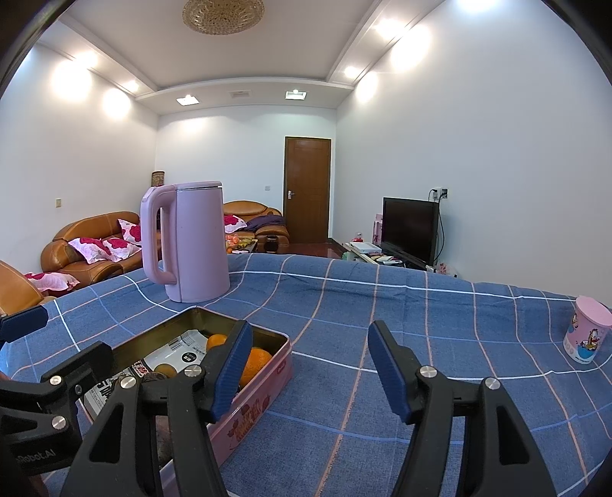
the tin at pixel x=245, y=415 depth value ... 0.150 m
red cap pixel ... not in this picture
